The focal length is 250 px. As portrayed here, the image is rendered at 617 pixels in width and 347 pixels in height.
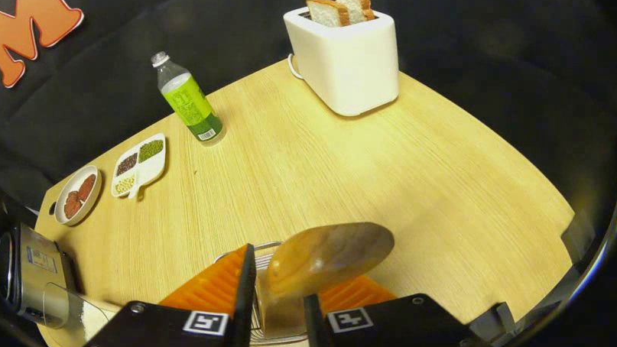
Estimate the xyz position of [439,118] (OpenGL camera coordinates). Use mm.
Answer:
(202, 84, -329)

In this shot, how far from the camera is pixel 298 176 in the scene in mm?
335

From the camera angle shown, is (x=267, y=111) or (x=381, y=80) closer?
(x=381, y=80)

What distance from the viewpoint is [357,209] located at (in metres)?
0.28

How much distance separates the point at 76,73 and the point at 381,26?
697mm

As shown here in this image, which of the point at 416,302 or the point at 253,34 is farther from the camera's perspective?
the point at 253,34

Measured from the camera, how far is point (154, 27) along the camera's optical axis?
0.40 meters

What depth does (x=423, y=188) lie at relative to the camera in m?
0.27

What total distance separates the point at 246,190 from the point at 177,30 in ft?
1.56

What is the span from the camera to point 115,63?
411 millimetres

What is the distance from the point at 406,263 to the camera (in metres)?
0.23

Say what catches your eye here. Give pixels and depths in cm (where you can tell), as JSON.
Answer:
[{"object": "wooden spoon", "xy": [330, 249]}, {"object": "wire chopstick holder", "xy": [261, 296]}, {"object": "table", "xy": [358, 165], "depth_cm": 32.0}]

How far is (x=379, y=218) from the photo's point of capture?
266 mm

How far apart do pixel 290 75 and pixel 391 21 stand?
30.7 centimetres

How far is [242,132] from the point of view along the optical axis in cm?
42.8

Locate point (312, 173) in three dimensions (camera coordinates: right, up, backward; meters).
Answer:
(0.005, -0.001, -0.332)

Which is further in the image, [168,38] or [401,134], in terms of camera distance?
[168,38]

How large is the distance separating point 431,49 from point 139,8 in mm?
801
